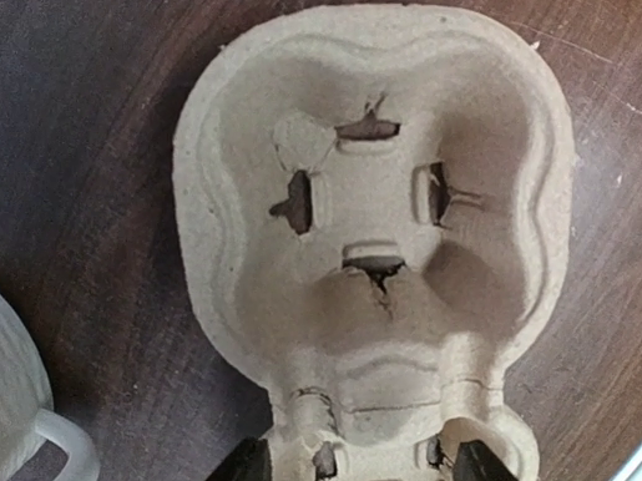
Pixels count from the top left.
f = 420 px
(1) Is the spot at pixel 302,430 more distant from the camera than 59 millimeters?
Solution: Yes
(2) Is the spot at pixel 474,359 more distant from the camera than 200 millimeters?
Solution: No
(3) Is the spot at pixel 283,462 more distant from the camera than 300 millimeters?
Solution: No
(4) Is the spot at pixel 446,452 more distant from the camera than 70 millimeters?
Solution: Yes
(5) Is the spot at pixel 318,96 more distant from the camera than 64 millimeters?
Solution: Yes
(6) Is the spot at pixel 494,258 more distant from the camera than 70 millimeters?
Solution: Yes
